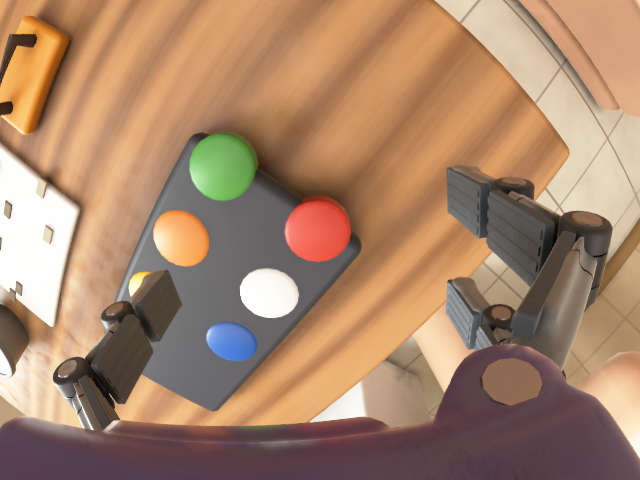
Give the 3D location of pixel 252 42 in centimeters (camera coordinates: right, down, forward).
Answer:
(-4.4, -13.0, 18.8)

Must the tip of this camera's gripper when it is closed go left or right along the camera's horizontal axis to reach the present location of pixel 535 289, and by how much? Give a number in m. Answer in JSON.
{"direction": "right", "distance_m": 0.042}

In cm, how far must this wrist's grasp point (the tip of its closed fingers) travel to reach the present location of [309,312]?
13.7

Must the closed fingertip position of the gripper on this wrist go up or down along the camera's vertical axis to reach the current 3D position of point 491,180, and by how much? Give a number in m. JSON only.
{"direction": "up", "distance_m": 0.033}

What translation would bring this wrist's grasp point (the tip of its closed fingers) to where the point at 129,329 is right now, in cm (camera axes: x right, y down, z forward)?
(-6.5, 2.0, -4.0)

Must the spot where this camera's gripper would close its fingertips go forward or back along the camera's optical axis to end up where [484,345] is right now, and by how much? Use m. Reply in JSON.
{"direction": "back", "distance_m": 0.036}

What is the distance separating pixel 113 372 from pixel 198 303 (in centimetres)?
15.1

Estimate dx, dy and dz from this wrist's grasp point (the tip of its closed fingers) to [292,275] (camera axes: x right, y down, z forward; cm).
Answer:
(-1.3, 1.2, 8.4)

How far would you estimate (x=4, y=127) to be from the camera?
0.20 m

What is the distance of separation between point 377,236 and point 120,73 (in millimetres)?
230

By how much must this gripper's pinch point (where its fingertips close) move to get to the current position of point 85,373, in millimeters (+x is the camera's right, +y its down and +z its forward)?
(-70, 30, -64)

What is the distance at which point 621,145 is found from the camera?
100.0 centimetres

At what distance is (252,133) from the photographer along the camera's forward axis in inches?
8.43

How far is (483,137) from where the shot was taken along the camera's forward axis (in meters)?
0.21

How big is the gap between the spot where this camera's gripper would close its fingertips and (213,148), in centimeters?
10.2

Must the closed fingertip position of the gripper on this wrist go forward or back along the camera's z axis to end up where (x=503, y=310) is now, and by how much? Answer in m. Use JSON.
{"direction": "back", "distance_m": 0.028}

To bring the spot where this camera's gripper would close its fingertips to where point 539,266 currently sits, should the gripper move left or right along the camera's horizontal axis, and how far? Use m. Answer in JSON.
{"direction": "right", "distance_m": 0.063}

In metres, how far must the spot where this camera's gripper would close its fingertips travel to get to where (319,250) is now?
0.07

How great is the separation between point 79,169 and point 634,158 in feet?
6.14

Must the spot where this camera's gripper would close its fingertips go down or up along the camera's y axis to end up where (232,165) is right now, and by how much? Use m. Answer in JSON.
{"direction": "up", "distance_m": 0.059}
